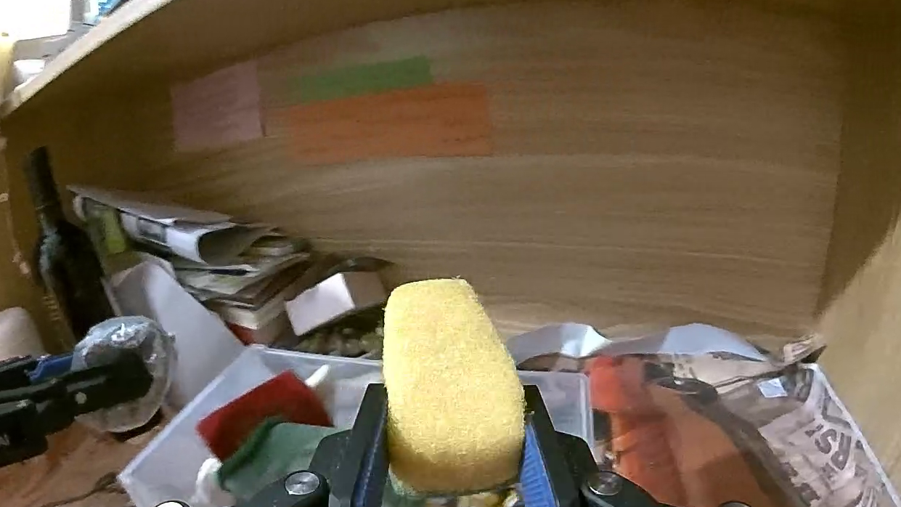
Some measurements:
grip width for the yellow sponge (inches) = 1.4
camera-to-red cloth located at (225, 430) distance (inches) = 9.5
